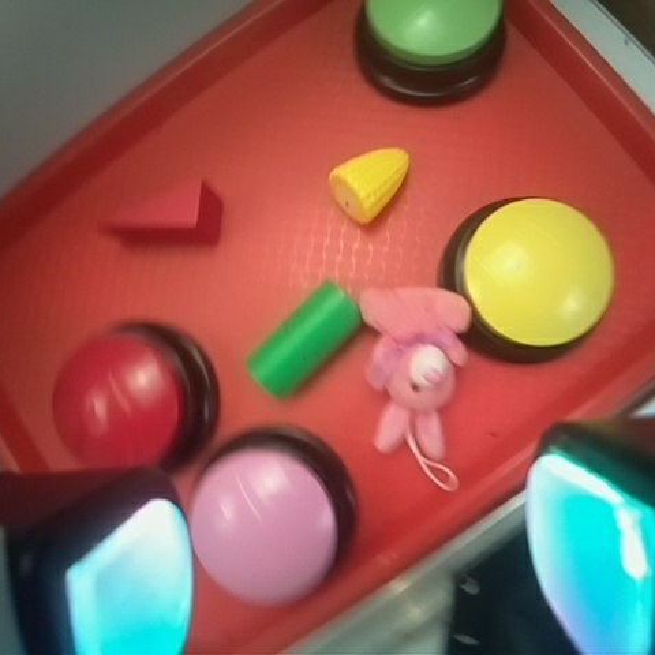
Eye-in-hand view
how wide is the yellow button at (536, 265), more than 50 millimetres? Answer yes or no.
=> yes
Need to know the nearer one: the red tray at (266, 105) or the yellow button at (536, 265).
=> It's the yellow button.
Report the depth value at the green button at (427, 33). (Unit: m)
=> About 0.227 metres from the camera.
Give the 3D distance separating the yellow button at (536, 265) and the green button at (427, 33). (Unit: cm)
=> Around 13.4 centimetres.
